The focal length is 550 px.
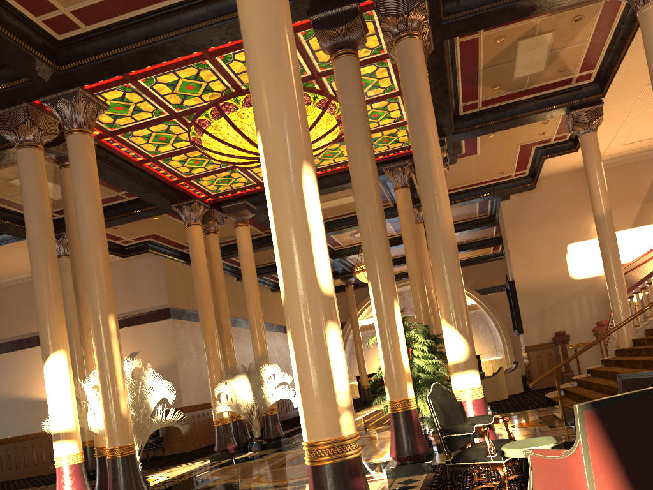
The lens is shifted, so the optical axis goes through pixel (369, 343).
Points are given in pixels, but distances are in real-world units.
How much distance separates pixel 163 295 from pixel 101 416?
9033 millimetres

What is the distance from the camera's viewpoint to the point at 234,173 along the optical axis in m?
12.2

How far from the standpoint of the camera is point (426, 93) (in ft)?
22.6

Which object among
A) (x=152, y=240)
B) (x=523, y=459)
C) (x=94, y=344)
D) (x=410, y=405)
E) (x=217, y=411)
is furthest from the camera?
(x=152, y=240)

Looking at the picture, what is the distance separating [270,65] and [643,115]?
12630 mm

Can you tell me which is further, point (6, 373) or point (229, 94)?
point (6, 373)

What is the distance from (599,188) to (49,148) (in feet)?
32.8

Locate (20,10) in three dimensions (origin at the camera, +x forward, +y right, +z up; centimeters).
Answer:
(646, -413, 388)

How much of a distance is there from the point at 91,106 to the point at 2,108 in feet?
3.95

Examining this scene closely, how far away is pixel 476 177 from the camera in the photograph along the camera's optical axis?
15453mm

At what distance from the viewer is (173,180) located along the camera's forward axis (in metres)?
12.0

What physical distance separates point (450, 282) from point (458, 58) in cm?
466

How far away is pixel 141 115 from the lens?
30.2 ft

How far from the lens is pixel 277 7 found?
362 cm

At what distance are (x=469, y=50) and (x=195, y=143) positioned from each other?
16.6 ft

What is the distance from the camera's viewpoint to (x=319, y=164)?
41.2ft

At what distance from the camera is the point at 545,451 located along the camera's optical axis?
3385 mm

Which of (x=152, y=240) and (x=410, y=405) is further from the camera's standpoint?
(x=152, y=240)

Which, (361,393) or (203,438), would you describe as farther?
(361,393)

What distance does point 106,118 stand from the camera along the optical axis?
359 inches

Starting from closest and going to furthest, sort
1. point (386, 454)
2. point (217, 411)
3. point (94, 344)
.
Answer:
point (94, 344) → point (386, 454) → point (217, 411)

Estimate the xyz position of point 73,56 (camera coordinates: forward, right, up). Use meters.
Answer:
(7.22, -3.91, 3.74)

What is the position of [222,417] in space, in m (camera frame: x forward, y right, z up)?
(12.36, -3.26, -1.64)
